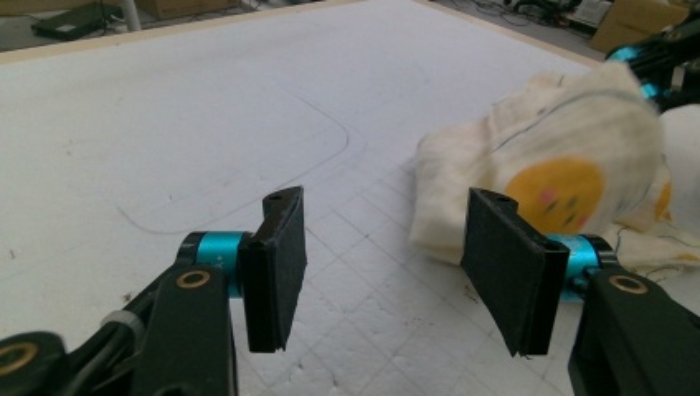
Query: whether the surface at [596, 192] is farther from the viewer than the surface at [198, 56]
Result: Nope
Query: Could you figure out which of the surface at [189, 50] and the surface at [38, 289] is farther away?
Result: surface at [189, 50]
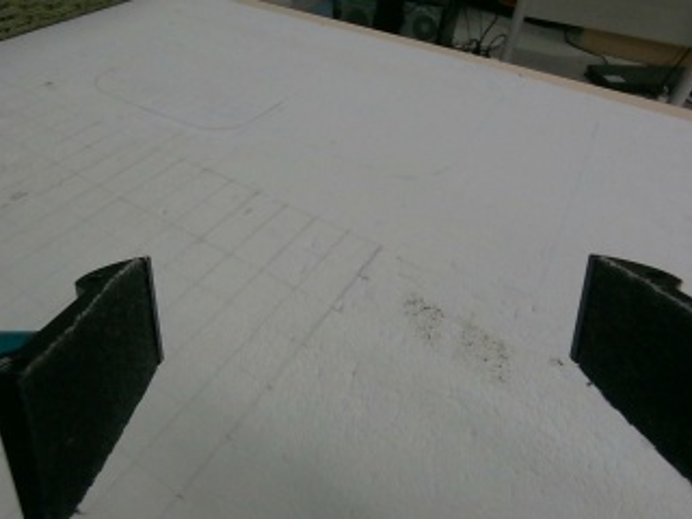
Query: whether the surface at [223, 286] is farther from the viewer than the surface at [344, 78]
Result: Nope
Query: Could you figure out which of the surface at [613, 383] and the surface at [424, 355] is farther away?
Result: surface at [424, 355]
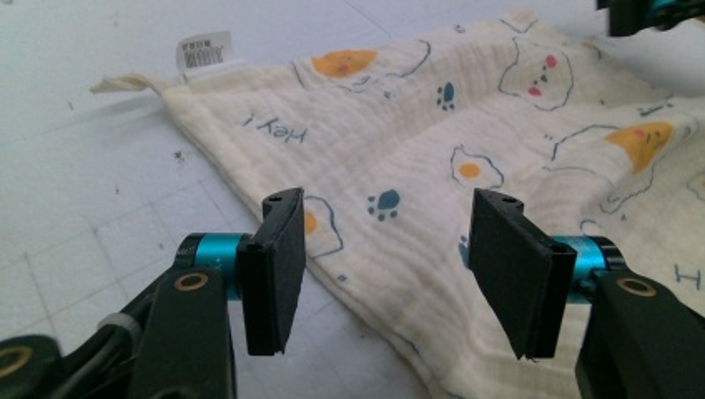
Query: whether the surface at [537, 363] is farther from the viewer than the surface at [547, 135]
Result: Nope
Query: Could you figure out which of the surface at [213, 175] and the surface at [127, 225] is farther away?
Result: surface at [213, 175]
